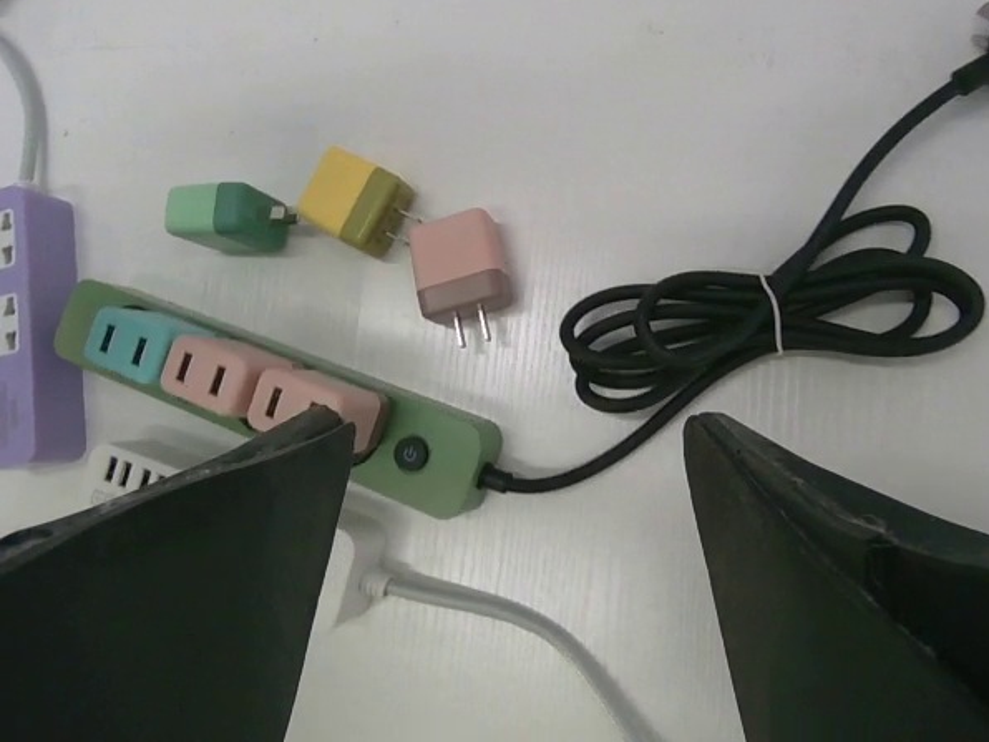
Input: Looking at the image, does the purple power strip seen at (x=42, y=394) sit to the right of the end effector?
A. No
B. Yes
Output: A
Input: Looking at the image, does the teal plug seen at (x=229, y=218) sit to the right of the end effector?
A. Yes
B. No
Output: B
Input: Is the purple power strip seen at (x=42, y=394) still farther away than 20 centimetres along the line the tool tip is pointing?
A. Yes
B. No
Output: B
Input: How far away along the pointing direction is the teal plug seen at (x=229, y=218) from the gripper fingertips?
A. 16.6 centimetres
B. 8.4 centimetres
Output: A
